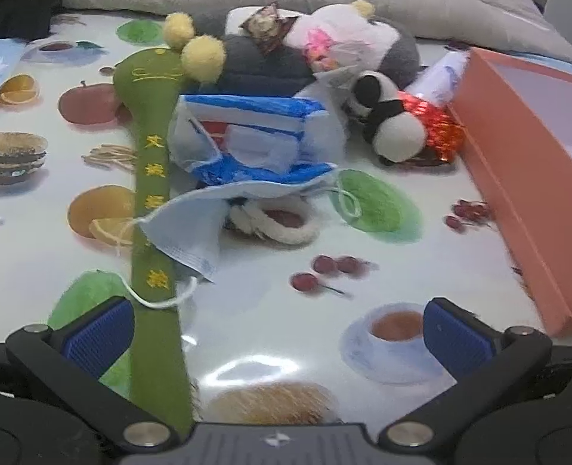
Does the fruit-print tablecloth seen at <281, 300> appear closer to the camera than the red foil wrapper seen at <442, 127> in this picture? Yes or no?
yes
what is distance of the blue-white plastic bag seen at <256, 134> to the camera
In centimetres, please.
approx. 37.4 centimetres
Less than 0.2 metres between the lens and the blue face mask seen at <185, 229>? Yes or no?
no
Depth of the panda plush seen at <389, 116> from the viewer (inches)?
approx. 18.1 inches
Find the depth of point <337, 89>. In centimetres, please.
approx. 44.6 centimetres
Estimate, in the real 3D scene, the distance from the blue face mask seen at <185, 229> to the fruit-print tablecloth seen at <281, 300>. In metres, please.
approx. 0.090 metres
